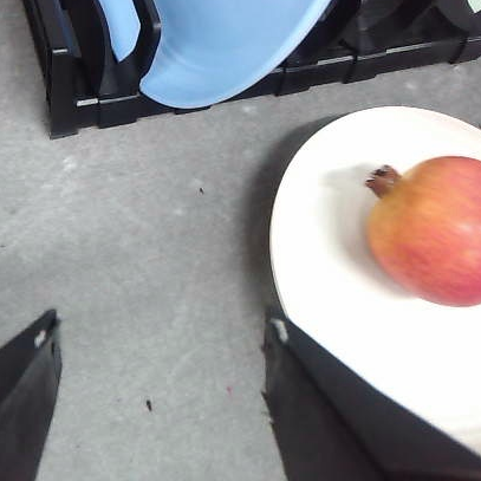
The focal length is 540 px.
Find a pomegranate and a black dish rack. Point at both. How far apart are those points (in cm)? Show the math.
Pomegranate: at (446, 227), depth ≈ 25.9 cm
Black dish rack: at (398, 13), depth ≈ 36.1 cm
Difference across the image ≈ 13.9 cm
Depth difference = 36.1 − 25.9 = 10.2 cm
Straight-line distance = √(difference across the image² + depth difference²) = √(13.9² + 10.2²) = 17.2 cm
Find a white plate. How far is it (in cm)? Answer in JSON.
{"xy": [450, 363], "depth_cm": 30.6}
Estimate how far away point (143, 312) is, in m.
0.291
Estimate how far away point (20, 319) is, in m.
0.277
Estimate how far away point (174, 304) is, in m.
0.296
